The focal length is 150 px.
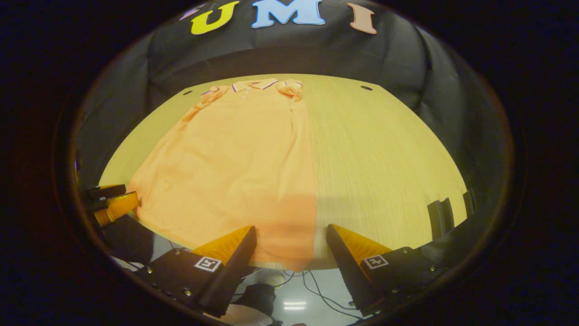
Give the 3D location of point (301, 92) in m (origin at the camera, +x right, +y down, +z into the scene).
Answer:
(0.024, -0.189, 0.285)

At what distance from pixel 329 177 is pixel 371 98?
360 mm

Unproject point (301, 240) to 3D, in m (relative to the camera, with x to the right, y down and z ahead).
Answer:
(0.011, 0.083, 0.126)

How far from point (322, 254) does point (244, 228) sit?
83 mm

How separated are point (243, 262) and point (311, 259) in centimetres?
6.6

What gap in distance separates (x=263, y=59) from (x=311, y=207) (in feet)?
2.352

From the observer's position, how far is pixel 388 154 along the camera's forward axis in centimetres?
19.8

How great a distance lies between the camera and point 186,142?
21.8cm

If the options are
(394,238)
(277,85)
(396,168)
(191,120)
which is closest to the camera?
(394,238)

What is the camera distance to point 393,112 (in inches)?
11.56

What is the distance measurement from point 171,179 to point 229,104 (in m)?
0.240

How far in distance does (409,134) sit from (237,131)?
0.359 metres

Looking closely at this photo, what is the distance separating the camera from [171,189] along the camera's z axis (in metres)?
0.158

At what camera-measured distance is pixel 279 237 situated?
0.129 metres

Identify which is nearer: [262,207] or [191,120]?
[262,207]

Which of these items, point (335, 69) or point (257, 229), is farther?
point (335, 69)

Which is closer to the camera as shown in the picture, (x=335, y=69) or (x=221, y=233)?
(x=221, y=233)

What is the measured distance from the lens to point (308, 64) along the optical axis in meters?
0.498

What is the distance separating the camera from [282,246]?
0.122 m

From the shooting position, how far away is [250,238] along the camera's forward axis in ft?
0.374

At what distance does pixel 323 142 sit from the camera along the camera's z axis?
0.697 ft

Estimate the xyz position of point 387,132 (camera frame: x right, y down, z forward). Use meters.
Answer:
(0.193, -0.076, 0.233)

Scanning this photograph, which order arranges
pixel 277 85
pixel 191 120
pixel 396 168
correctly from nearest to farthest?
pixel 396 168, pixel 191 120, pixel 277 85
